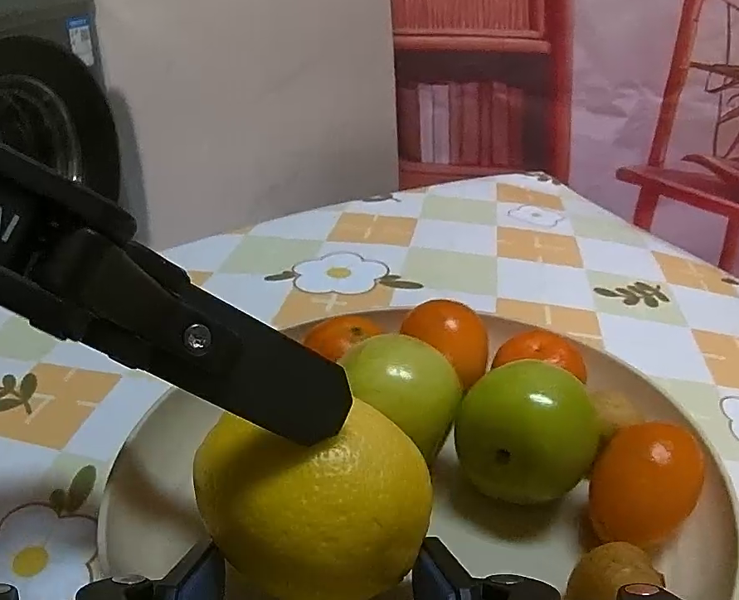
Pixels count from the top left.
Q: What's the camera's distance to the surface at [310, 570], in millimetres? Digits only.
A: 112
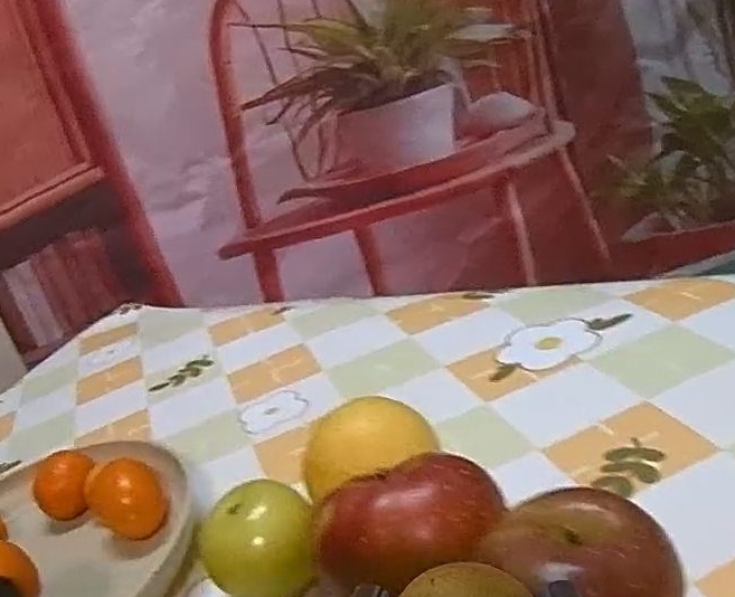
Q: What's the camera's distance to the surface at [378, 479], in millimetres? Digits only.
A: 258
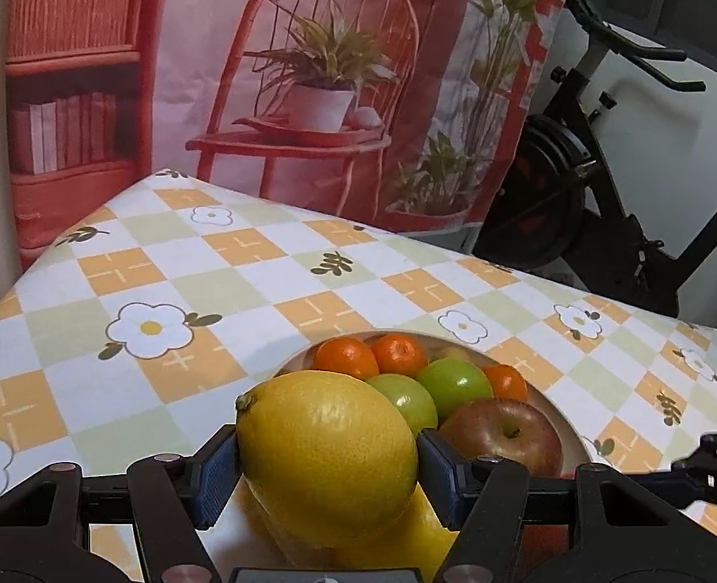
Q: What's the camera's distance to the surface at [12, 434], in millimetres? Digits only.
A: 188
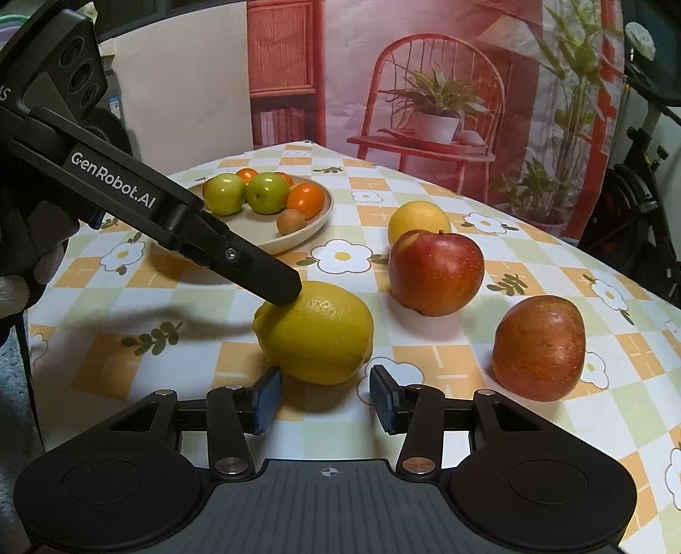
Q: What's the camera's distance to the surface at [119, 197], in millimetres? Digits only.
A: 82
